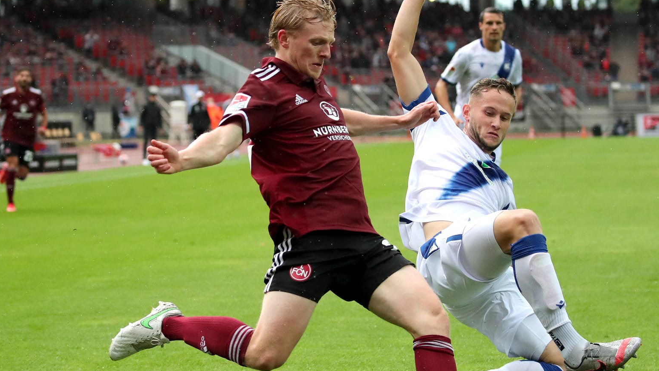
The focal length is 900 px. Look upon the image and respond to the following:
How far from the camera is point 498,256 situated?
13.1ft

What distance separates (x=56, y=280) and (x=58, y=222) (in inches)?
179

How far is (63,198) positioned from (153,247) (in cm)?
643

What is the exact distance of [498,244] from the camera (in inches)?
156

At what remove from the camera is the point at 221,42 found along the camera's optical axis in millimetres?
47208

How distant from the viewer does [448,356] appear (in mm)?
3755

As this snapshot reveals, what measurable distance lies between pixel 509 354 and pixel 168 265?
5233 mm

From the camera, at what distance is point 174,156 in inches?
134

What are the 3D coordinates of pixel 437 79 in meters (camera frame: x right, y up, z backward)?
(5.47, 5.40, -45.47)

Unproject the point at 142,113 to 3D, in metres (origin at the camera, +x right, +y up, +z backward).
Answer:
(-5.76, 2.21, -27.76)

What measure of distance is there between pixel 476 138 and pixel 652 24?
2070 inches

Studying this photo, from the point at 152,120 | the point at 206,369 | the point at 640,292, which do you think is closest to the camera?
the point at 206,369

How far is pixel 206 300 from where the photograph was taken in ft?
23.4

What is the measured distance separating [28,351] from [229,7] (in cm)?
4714

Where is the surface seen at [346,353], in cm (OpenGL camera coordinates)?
(11, -103, -549)

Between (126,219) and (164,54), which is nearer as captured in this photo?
(126,219)

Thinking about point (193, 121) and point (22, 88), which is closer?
point (22, 88)

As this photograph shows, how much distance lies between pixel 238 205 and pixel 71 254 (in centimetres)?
496

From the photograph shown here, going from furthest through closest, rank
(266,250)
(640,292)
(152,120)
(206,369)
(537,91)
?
(537,91) → (152,120) → (266,250) → (640,292) → (206,369)

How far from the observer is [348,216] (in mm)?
3949

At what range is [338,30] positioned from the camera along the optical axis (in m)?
50.5

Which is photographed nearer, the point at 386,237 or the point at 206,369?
the point at 206,369

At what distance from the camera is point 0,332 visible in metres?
6.14
